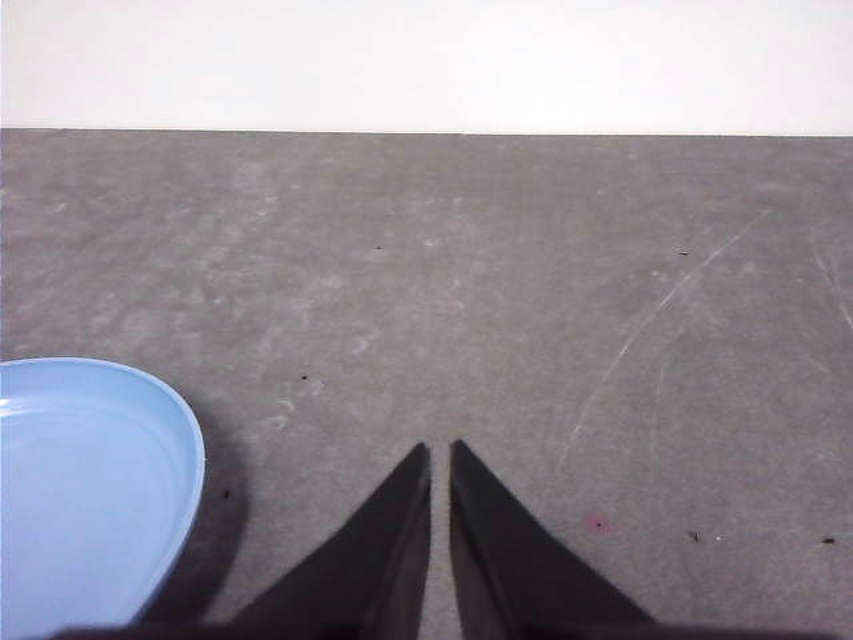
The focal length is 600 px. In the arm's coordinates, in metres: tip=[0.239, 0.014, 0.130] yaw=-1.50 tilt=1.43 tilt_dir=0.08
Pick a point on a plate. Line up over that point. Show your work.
Plate: at (87, 479)
Going straight down, the gripper lands: below the image
Offset right in the image ≈ -0.160 m
Offset up in the image ≈ 0.102 m
Image right, in the arm's axes = (cos(yaw), sin(yaw)) = (cos(-1.50), sin(-1.50)) = (0.071, -0.997)
Image up, in the arm's axes = (-sin(yaw), cos(yaw)) = (0.997, 0.071)
Move = offset right · image right + offset up · image up = -0.160 · (0.071, -0.997) + 0.102 · (0.997, 0.071) = (0.090, 0.167) m
Goal = tip + move = (0.239, 0.014) + (0.090, 0.167) = (0.329, 0.181) m
Length of the move = √(0.090² + 0.167²) = 0.190 m
Lined up before the move (within 0.02 m)? 0.190 ≥ 0.02, so no
